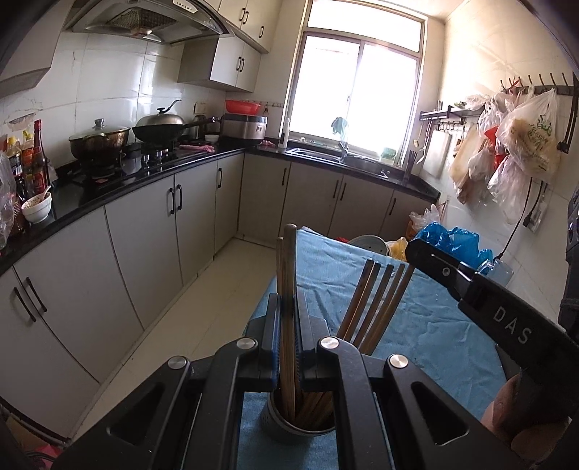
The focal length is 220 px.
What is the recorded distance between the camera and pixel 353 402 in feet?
0.16

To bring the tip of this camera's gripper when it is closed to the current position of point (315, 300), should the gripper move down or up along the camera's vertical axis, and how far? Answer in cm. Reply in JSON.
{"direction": "down", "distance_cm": 8.0}

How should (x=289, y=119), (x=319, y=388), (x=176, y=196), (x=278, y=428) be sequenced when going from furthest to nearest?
(x=289, y=119) → (x=176, y=196) → (x=278, y=428) → (x=319, y=388)

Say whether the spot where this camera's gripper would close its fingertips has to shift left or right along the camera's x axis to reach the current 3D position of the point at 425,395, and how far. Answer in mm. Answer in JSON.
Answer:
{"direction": "right", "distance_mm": 45}

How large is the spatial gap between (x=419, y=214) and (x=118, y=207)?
5.195 feet

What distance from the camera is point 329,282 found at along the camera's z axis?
479mm

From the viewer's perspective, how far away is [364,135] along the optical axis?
1805mm

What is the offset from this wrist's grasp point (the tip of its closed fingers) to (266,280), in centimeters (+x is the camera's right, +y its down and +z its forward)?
(-14.6, 22.6, 135.7)

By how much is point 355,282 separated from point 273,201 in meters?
1.25

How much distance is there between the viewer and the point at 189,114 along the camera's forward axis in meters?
1.45

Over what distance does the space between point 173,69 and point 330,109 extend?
1403 millimetres

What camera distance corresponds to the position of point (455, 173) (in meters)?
0.94

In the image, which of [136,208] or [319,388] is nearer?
[319,388]

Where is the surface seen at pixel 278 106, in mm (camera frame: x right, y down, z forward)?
(-86, -1249, 1784)

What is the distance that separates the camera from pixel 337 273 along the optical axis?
0.51 m

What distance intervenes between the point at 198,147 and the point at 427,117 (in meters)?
1.73

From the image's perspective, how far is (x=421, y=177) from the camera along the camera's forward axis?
164.3 cm

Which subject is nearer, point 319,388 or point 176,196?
point 319,388

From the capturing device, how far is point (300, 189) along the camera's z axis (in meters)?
1.55

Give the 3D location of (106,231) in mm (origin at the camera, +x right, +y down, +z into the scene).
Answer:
(-624, -36, 581)

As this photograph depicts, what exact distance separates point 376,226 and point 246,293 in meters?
1.01

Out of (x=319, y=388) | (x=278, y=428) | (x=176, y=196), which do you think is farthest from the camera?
(x=176, y=196)

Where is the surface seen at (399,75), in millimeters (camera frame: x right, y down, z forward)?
(1026, -1532, 1419)

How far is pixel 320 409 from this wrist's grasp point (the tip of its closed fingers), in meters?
0.14

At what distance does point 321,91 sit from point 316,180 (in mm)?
1021

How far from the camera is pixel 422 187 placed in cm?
146.5

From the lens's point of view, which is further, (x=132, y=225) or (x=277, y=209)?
(x=277, y=209)
